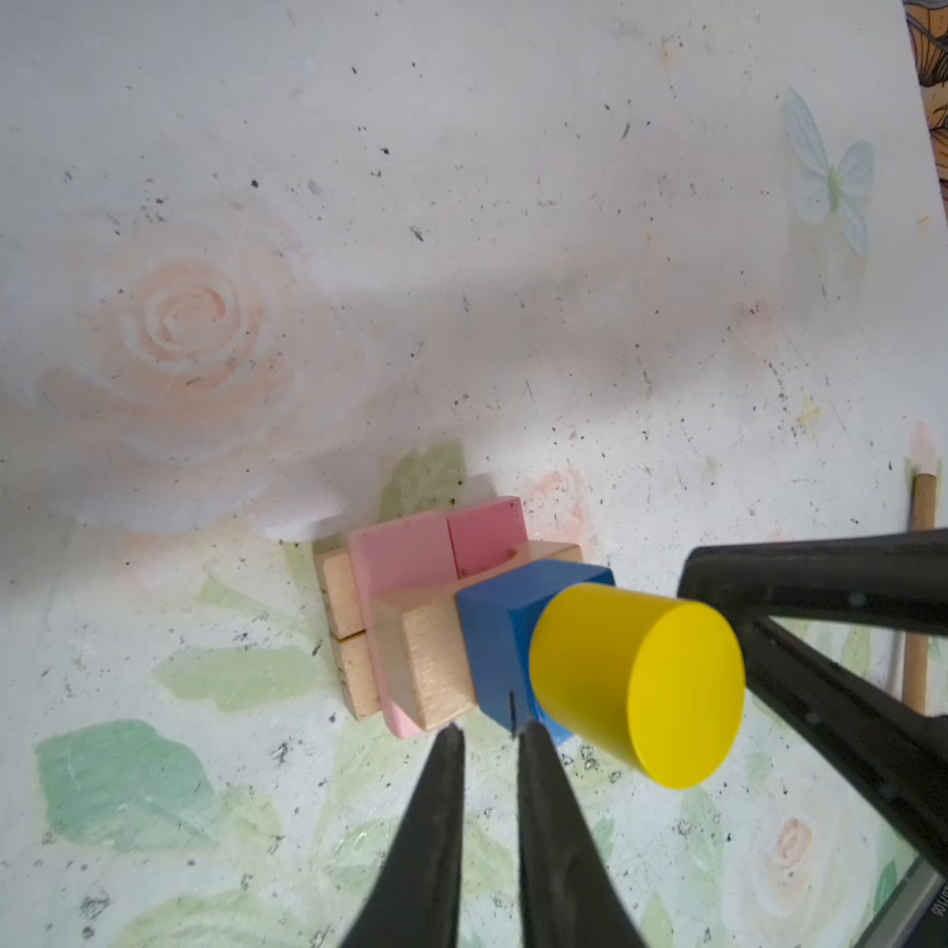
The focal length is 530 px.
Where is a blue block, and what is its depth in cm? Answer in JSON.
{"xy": [500, 607], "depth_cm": 11.9}
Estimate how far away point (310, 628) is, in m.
0.18
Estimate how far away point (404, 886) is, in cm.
6.2
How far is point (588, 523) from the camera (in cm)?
23.7
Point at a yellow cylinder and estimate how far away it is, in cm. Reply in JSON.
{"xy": [637, 666], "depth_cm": 8.9}
